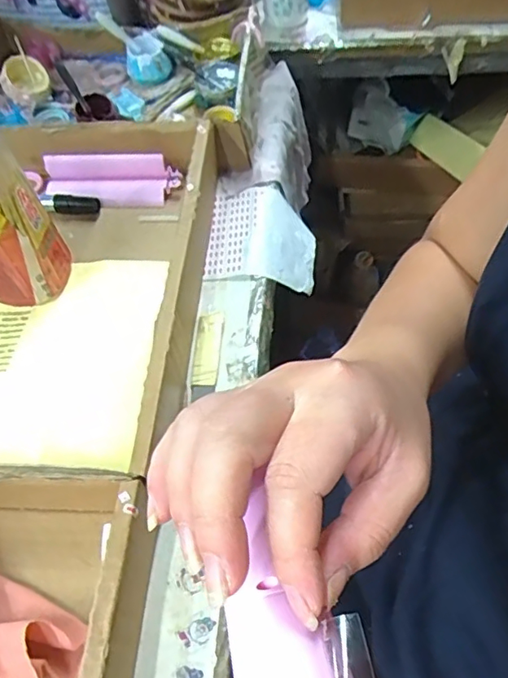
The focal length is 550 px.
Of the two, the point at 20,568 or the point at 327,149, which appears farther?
the point at 327,149

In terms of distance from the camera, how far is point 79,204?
541mm

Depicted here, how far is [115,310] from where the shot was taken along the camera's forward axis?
0.48 m

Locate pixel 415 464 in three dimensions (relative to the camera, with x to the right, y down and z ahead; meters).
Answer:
(0.058, 0.046, 0.189)

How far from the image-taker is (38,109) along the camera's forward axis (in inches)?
24.46

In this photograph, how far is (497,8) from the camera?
668mm

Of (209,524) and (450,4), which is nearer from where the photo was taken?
(209,524)

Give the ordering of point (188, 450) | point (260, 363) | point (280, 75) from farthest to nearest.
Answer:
1. point (280, 75)
2. point (260, 363)
3. point (188, 450)

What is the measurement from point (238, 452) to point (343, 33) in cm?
65.3

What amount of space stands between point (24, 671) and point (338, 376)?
0.25 m

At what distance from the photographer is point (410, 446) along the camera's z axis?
0.19m

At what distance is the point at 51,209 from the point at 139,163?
0.297 feet

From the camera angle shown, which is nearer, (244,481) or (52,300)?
(244,481)

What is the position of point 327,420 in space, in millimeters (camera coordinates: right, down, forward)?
(24, 27, 171)

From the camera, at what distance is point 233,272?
19.15 inches

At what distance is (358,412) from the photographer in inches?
6.89

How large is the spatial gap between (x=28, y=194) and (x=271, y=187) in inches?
8.61

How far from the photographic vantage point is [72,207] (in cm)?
53.9

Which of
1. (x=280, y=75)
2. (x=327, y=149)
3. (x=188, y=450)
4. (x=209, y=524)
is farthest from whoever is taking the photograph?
(x=327, y=149)

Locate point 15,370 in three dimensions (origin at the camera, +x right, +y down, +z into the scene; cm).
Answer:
(-18.3, 2.9, 43.3)

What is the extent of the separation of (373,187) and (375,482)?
0.81 metres

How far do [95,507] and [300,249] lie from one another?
29.0 cm

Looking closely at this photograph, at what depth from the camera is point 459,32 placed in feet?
2.20
